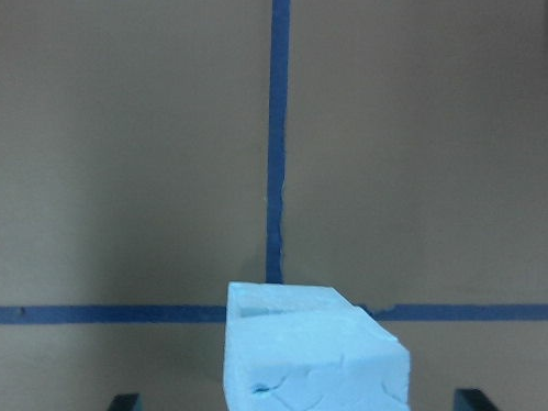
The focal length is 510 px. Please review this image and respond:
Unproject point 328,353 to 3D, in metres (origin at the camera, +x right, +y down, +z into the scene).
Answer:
(0.019, 0.051, 0.177)

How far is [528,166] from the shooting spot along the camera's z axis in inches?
11.86

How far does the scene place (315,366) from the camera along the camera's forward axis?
17.0cm

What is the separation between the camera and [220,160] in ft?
0.92

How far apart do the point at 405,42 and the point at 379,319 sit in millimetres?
157

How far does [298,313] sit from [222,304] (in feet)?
0.23

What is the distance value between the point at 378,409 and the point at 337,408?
1.4cm

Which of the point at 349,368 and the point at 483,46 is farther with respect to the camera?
the point at 483,46

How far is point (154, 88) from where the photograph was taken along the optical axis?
0.27 meters

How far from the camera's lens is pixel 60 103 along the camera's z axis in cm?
26.7

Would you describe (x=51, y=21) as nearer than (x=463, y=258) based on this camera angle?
Yes

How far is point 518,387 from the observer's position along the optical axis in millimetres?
308

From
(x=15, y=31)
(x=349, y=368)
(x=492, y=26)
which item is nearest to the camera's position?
(x=349, y=368)

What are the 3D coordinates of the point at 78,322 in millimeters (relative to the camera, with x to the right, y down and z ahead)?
(-107, 64, 274)

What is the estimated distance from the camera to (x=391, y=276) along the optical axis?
0.29 meters

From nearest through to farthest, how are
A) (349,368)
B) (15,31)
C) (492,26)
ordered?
1. (349,368)
2. (15,31)
3. (492,26)

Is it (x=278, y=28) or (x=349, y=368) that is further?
(x=278, y=28)

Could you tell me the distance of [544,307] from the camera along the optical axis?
1.009 feet

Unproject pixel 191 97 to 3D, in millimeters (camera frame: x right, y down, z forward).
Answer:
(-45, -58, 275)

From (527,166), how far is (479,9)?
3.67 inches

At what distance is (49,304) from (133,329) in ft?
0.15

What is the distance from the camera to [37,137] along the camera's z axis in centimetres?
26.7

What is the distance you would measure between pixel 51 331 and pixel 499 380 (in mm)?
261
